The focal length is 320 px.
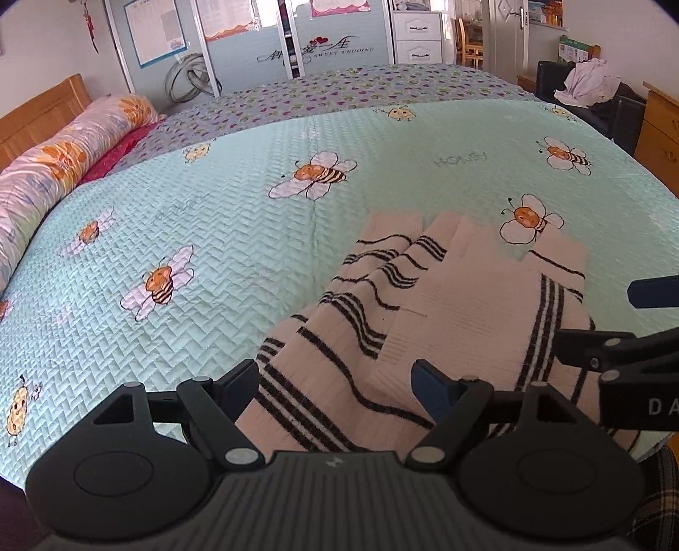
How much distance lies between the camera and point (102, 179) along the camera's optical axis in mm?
540

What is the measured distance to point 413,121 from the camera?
54.4 cm

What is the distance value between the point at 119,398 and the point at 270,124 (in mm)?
620

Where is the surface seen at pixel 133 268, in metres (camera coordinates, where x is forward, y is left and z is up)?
(0.366, 0.271, 0.027)

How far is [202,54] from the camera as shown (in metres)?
1.722

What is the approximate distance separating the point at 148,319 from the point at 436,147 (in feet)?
1.629

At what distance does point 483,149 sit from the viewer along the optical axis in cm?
47.2

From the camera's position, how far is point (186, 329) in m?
0.304

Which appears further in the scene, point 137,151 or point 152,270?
point 137,151

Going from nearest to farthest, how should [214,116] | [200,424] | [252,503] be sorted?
[252,503] < [200,424] < [214,116]

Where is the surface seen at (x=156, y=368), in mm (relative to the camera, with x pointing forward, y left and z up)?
(279, 181, -82)

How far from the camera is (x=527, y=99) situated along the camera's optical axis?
65.1 cm

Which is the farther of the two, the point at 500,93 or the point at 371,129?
the point at 500,93

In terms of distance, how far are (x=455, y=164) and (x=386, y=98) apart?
1.013 feet

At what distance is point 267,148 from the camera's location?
510 mm

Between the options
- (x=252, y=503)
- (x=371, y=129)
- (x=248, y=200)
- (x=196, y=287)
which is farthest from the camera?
(x=371, y=129)

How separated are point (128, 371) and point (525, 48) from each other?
9.974 ft

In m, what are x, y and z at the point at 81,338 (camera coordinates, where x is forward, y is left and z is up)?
(0.302, 0.319, -0.063)

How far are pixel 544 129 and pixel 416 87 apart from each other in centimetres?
33.8

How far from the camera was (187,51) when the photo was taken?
1.657 m

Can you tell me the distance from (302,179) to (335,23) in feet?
6.935

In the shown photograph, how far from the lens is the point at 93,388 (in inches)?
10.28

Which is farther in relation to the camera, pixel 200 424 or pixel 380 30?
pixel 380 30
